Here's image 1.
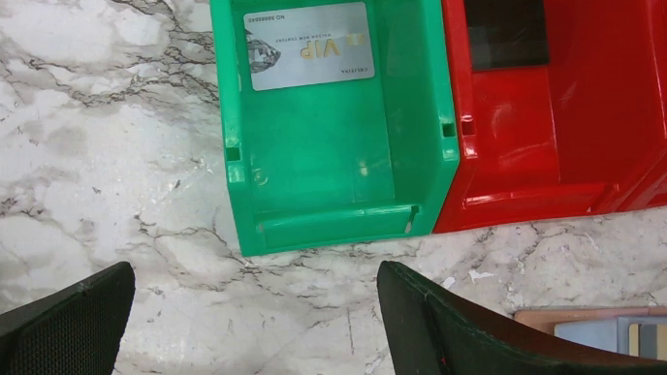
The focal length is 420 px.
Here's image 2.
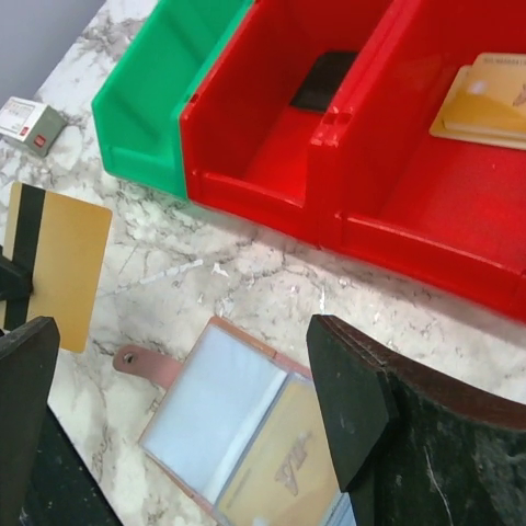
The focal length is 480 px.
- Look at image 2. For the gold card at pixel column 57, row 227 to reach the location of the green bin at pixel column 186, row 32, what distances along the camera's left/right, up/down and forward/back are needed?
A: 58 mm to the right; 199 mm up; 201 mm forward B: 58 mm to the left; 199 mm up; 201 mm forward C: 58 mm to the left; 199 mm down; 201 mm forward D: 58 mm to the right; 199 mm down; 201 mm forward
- A
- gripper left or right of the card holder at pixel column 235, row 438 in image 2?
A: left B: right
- A
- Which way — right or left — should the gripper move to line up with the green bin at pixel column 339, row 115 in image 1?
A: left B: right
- B
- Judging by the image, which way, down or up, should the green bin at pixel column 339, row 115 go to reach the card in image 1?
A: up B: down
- A
